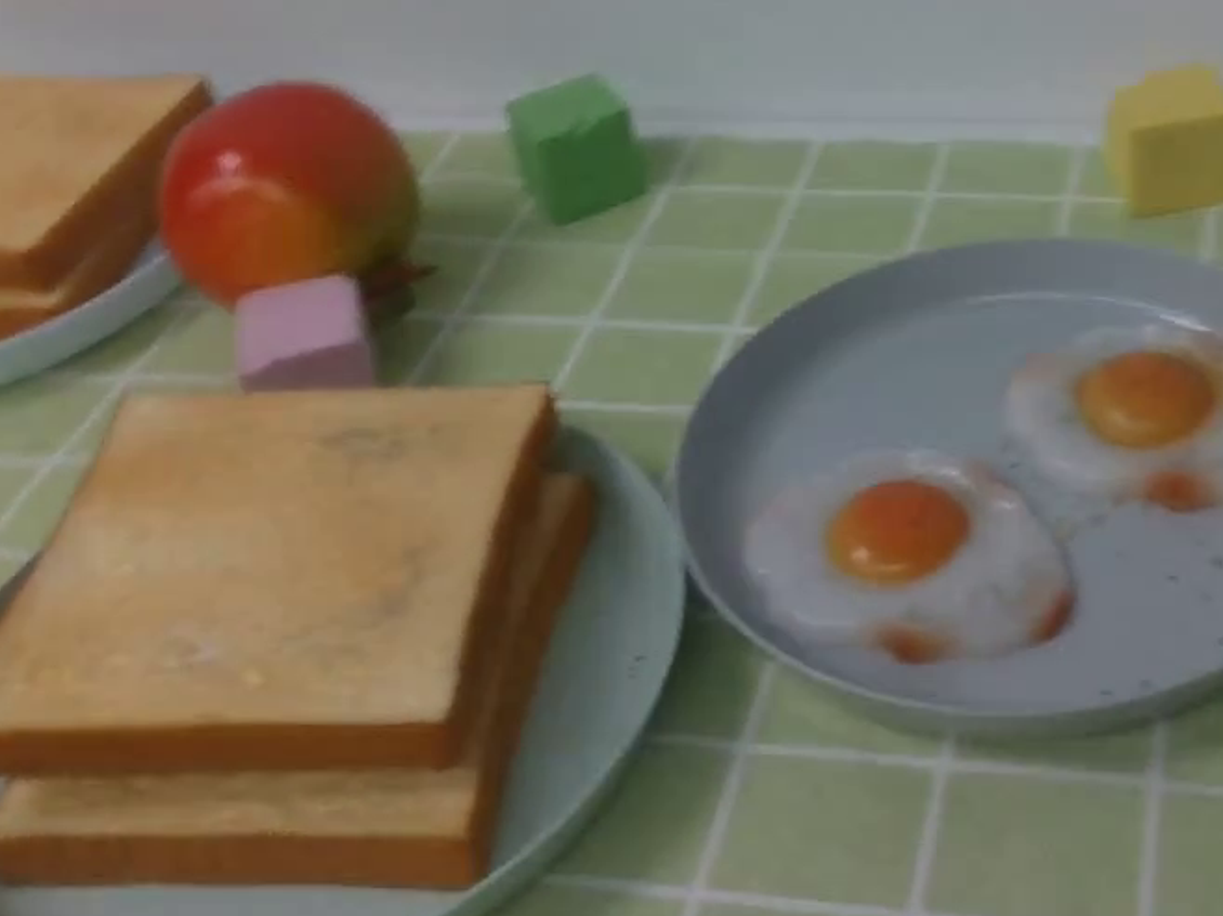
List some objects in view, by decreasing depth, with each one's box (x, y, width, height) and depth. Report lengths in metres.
1. green block: [506, 74, 143, 151]; 0.581 m
2. red apple: [160, 82, 260, 225]; 0.509 m
3. pink block: [234, 277, 143, 113]; 0.493 m
4. fried egg: [745, 450, 327, 213]; 0.429 m

